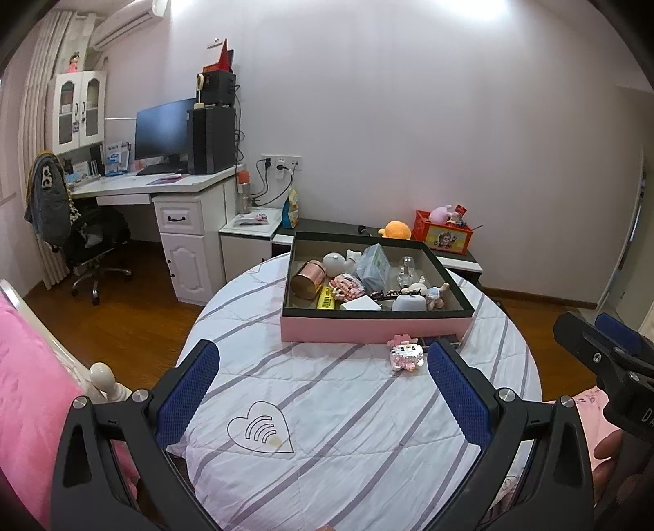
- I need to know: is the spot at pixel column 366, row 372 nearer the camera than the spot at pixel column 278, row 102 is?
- yes
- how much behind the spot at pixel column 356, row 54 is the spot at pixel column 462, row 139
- The spot at pixel column 462, row 139 sits 0.17 m further back.
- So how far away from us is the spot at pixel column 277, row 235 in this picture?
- 1.31 m, roughly.
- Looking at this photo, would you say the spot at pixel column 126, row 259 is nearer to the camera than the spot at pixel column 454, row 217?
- no
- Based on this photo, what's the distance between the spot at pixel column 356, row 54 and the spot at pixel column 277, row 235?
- That's roughly 1.16 m.
